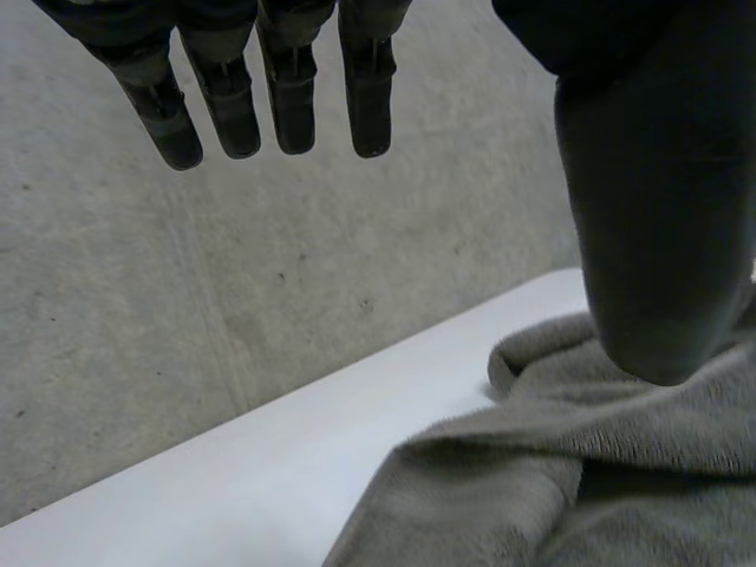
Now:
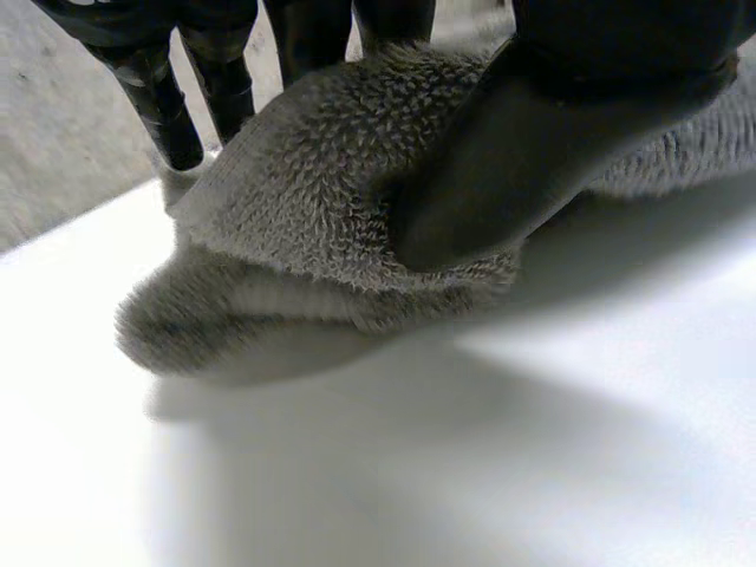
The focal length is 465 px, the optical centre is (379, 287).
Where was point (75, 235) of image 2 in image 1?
[290, 416]
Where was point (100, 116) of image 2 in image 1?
[327, 306]
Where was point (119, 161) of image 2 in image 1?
[332, 345]
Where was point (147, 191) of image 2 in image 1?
[350, 377]
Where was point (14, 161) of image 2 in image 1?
[257, 342]
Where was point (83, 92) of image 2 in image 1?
[318, 287]
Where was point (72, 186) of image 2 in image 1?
[292, 364]
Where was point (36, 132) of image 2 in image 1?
[278, 319]
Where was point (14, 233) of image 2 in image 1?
[241, 402]
